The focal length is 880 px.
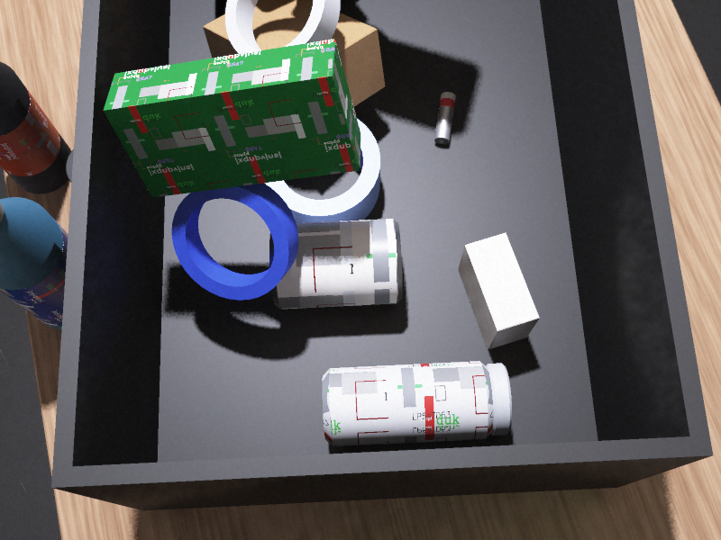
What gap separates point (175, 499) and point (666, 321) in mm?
372

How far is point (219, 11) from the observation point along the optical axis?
89.3 centimetres

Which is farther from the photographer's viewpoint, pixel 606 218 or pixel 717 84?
pixel 717 84

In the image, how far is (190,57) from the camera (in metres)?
0.876

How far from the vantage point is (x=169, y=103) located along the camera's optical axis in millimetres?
608

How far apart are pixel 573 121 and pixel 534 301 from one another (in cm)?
16.4

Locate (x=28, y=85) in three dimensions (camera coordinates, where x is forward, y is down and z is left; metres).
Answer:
(0.872, -0.184, 0.330)

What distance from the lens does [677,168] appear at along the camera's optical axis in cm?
83.2

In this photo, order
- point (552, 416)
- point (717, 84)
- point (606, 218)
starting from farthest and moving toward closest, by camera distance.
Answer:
point (717, 84)
point (552, 416)
point (606, 218)

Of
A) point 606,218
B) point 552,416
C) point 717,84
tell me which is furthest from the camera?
point 717,84

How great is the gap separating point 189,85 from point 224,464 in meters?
0.262

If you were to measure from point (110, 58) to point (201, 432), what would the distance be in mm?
318

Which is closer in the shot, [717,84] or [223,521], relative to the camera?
[223,521]

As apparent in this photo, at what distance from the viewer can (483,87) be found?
0.860 m

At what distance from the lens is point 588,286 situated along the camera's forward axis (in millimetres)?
756

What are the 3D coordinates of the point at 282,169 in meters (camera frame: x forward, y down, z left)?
(0.656, -0.075, 0.058)

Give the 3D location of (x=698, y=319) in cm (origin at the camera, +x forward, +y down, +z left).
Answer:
(78.4, 4.4, -30.2)

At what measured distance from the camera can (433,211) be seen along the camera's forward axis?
818mm

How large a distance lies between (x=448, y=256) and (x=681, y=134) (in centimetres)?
26.0

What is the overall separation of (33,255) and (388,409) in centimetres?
29.6

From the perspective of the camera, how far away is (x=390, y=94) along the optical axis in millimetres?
859

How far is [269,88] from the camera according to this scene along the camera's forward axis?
1.955ft
